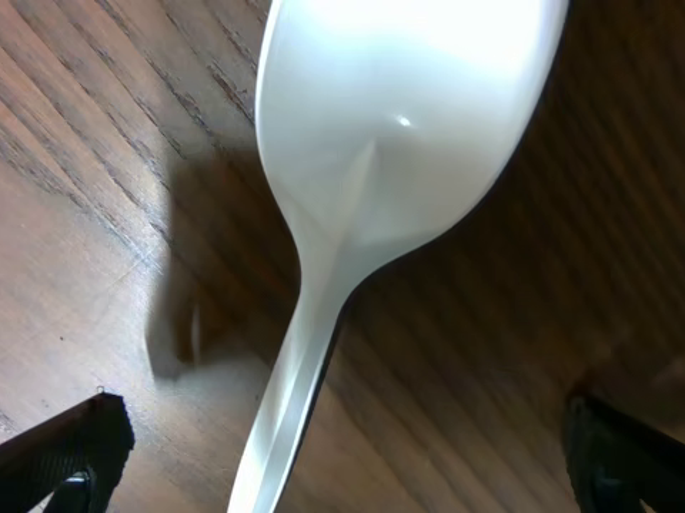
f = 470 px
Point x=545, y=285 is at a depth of 8 centimetres.
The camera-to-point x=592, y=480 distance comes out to 8 centimetres.
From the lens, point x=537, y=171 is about 8 centimetres away.
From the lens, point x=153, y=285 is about 10 centimetres away.
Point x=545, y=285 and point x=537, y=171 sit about 2 centimetres from each other.
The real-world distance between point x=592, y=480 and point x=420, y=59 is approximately 8 centimetres.
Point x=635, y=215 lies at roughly 8 centimetres from the camera.
